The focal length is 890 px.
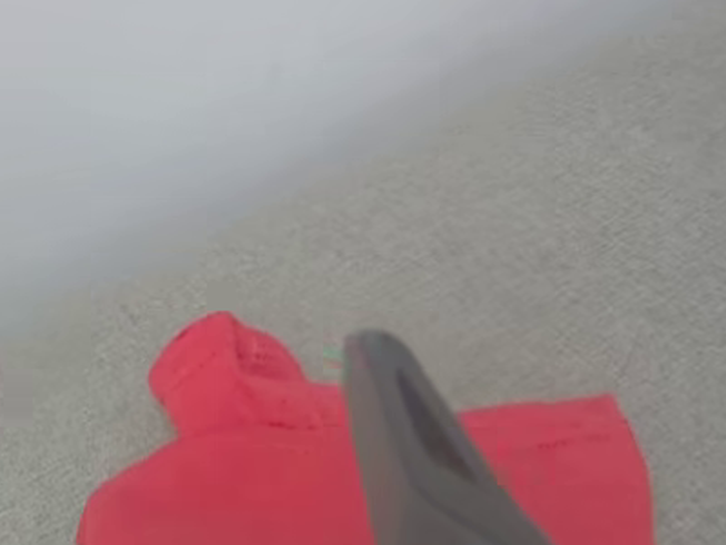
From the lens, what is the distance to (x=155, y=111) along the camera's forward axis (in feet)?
1.810

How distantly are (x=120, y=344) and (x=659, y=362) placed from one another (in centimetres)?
20.9

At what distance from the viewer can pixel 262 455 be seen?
0.943ft

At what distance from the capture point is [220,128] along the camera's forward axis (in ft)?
1.933

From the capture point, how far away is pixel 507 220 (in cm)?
40.6

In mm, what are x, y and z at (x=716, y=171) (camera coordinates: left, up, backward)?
(-150, 44, -420)

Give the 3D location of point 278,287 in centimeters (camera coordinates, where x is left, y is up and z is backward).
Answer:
(3.8, -0.6, -38.7)

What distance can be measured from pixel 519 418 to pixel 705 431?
60mm

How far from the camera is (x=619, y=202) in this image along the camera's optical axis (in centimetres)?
40.7

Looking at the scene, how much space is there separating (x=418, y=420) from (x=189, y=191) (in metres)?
0.530

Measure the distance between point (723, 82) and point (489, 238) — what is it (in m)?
0.163

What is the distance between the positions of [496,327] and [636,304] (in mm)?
53

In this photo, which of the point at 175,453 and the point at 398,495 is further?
the point at 175,453

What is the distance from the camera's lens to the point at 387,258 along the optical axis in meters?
0.394

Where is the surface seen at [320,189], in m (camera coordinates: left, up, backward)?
(0.023, 0.041, -0.443)

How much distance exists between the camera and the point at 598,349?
0.345 meters

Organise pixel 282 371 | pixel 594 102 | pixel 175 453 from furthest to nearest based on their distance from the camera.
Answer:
pixel 594 102
pixel 282 371
pixel 175 453

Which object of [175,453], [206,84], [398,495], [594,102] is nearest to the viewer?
[398,495]

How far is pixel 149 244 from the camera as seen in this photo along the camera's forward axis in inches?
23.67

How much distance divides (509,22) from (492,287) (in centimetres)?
38.2

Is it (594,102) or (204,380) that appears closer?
(204,380)

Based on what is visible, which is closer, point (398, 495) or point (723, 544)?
point (398, 495)

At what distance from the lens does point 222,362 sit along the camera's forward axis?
31.1 cm
